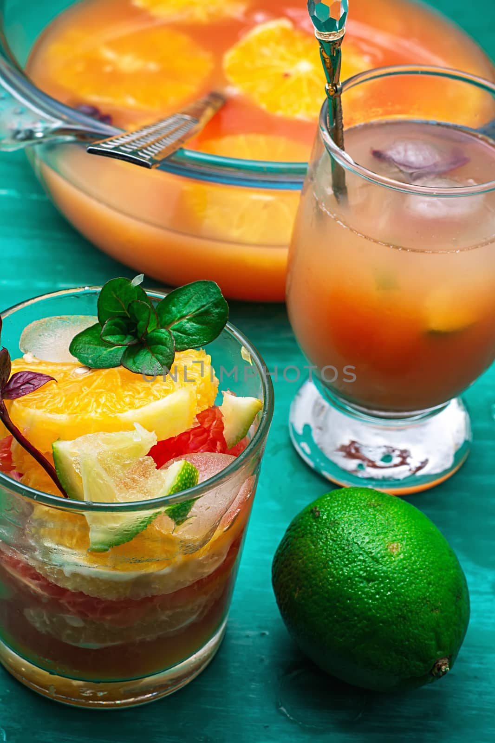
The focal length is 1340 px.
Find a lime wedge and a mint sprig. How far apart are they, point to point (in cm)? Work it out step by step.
Lime wedge: at (132, 491), depth ~ 36.0 cm
Mint sprig: at (149, 326), depth ~ 39.0 cm
Gap across the image ~ 4.5 cm
Depth gap = 39.0 - 36.0 = 3.0 cm
Total distance = sqrt(gap across the image**2 + depth gap**2) = sqrt(4.5**2 + 3.0**2) = 5.4 cm
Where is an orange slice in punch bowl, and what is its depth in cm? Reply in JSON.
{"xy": [130, 69], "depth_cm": 60.7}
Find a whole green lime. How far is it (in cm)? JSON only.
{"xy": [371, 590], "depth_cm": 39.4}
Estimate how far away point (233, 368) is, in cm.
41.6
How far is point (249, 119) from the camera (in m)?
0.58
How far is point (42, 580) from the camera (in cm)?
37.2
